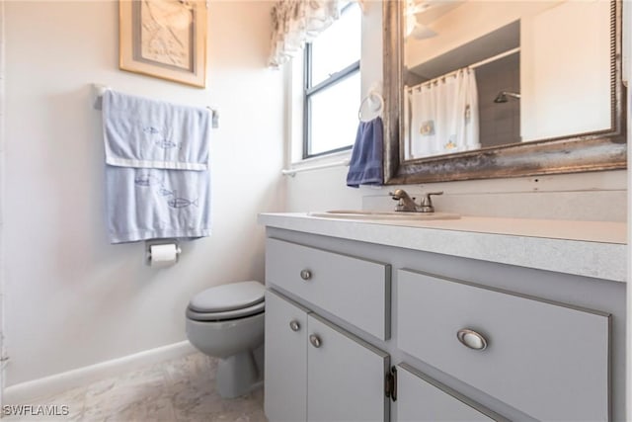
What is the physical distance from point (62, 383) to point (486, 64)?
2.20 meters

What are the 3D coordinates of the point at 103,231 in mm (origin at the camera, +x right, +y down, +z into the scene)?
(-1056, 103, 1383)

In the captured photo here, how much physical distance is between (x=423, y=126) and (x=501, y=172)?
1.18 feet

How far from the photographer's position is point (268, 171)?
6.18 ft

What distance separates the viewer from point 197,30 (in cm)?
159

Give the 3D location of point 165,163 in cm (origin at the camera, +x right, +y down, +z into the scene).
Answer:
(-78, -25, 145)

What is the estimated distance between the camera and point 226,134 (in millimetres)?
1718

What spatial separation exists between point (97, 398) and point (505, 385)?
1.63 m

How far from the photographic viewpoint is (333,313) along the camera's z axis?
2.32 feet

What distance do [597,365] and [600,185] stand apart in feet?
1.84

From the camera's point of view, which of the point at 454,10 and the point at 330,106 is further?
the point at 330,106

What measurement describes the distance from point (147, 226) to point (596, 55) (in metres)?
1.77

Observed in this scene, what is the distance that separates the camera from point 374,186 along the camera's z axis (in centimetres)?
125

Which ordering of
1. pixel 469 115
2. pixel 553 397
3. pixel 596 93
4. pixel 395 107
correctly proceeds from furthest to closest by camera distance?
pixel 395 107
pixel 469 115
pixel 596 93
pixel 553 397

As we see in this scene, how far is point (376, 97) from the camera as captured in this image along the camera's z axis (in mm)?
1232

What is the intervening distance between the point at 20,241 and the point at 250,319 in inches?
41.6

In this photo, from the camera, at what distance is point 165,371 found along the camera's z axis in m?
1.47

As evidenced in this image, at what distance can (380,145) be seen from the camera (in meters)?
1.21

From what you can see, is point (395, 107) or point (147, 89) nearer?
point (395, 107)

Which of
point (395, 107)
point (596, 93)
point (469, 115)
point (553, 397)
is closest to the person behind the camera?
point (553, 397)

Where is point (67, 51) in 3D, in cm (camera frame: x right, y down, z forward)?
(-114, -73, 128)

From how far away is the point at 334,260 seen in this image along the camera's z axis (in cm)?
70

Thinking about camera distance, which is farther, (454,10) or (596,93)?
(454,10)
